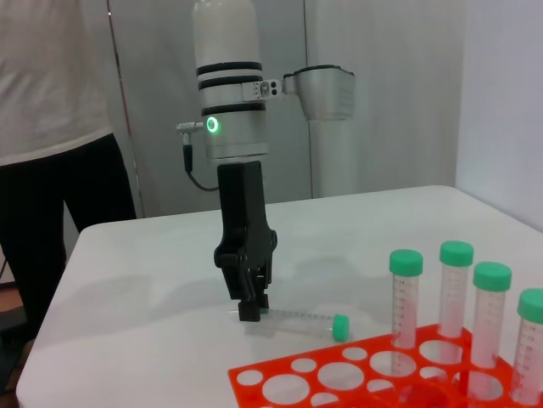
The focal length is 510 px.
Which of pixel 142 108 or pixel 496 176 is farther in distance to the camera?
pixel 142 108

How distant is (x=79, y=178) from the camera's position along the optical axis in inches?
48.94

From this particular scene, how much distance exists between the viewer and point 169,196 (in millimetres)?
2163

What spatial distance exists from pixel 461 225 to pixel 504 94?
0.645 ft

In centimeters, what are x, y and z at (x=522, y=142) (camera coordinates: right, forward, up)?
(33.7, 71.4, 8.7)

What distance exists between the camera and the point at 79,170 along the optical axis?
123.2 cm

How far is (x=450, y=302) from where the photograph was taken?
1.237 feet

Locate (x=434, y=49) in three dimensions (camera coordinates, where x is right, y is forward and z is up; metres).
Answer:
(0.298, 0.979, 0.294)

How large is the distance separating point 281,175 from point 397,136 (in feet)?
2.945

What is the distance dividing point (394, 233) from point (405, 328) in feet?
1.133

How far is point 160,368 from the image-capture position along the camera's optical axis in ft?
1.448

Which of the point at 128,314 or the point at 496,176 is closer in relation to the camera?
the point at 128,314

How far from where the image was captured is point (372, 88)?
1.296m

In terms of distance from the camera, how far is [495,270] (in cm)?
33.5

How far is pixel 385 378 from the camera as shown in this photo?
36.3cm

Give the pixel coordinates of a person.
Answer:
(51, 128)

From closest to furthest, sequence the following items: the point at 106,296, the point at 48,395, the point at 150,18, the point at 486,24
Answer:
the point at 48,395, the point at 106,296, the point at 486,24, the point at 150,18

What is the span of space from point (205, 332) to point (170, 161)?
1680 mm
